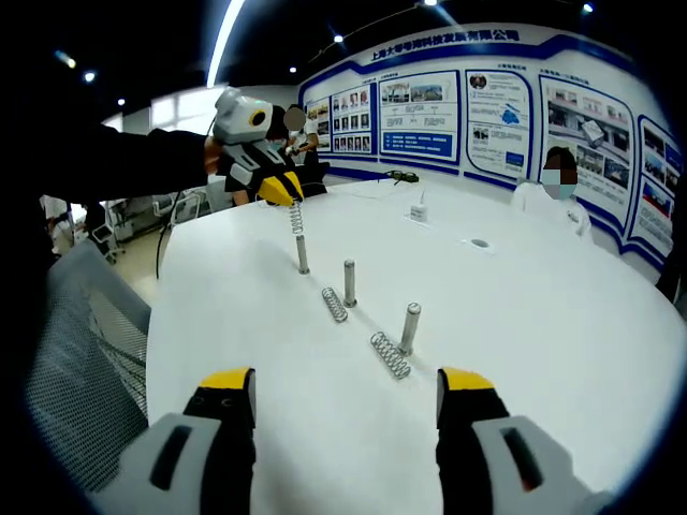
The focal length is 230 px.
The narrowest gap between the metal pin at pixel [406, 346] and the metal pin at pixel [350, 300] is 8.2 cm.
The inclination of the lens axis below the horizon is 29 deg.
